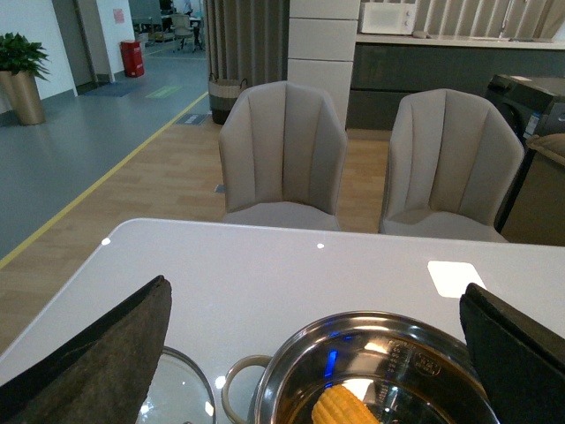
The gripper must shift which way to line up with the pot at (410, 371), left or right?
right

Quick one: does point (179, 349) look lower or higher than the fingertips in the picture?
lower

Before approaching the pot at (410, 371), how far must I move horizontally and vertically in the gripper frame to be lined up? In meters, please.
0.134 m right, 0.272 m down

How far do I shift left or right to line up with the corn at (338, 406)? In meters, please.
0.045 m right

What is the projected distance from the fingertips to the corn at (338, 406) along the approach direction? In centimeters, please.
12.0 cm

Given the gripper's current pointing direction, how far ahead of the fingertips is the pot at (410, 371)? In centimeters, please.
17.2 cm

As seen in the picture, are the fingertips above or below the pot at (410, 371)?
above

